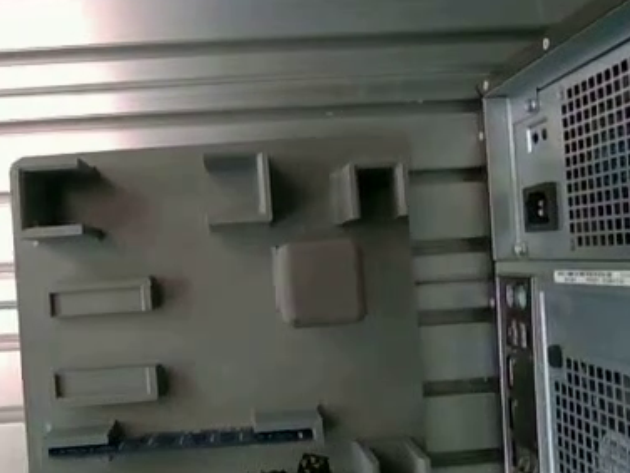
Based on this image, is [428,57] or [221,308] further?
[428,57]

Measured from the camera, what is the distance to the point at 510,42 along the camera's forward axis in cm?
39.3

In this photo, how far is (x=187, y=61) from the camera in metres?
0.369

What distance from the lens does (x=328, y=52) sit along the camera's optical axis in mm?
379

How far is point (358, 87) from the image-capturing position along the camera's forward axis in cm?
38.1

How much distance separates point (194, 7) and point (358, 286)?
0.723 ft

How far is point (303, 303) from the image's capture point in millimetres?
226

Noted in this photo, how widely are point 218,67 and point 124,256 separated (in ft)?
0.388

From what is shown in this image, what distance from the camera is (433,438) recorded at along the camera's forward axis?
0.379 meters

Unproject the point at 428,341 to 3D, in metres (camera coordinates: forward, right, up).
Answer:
(0.381, 0.063, -0.059)

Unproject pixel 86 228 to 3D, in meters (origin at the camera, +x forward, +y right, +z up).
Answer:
(0.323, -0.115, 0.004)

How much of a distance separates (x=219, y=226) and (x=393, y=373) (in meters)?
0.127

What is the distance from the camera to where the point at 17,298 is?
1.137 ft

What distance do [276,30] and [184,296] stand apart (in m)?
0.158

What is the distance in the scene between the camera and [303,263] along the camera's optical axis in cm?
22.7

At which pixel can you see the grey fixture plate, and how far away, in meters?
(218,335), 0.358 meters

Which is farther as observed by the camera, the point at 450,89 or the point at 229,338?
the point at 450,89

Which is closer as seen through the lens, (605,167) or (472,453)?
(605,167)
